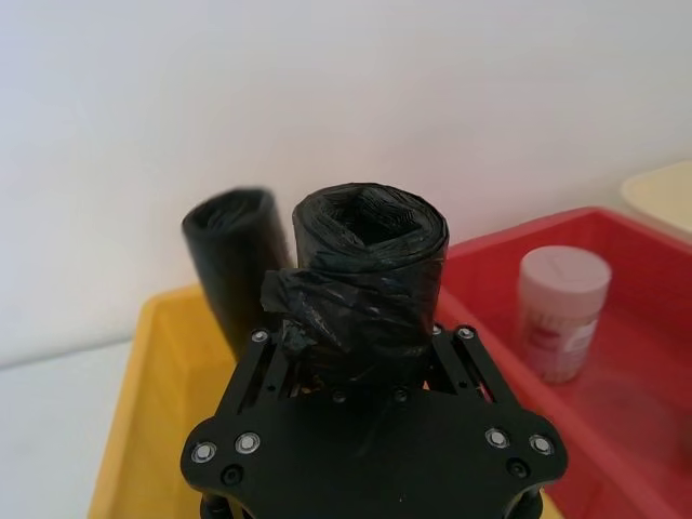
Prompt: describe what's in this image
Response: A black gripper holds a roll of black plastic bags over a yellow bin with another black roll in it, next to a red bin containing a translucent jar with a pale pink cap, against a white wall.

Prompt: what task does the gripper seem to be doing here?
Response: moving a black plastic roll into or out of a bin

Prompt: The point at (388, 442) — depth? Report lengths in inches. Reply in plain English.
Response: Somewhere near 4.0 in.

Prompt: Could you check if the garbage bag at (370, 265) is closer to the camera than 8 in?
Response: yes

